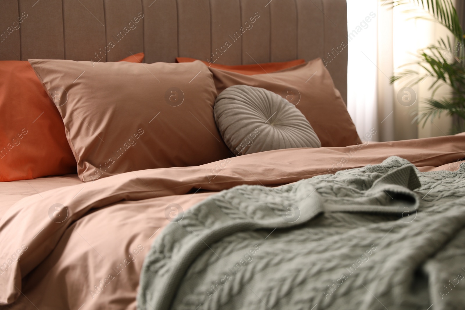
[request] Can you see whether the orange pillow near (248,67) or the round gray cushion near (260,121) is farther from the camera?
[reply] orange pillow
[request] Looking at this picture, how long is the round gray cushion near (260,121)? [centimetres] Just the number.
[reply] 40
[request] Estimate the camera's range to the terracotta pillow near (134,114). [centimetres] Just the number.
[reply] 192
